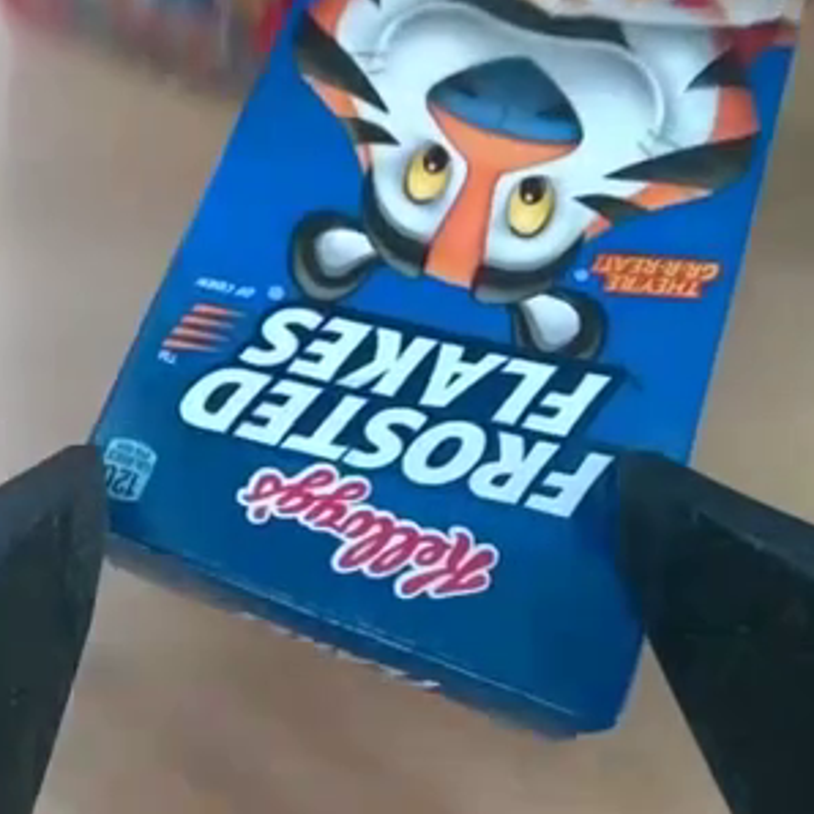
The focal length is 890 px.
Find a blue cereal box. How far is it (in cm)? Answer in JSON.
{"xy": [438, 318], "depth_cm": 12.5}
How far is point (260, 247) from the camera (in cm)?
13.4
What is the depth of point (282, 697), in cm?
18.0
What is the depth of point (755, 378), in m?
0.17
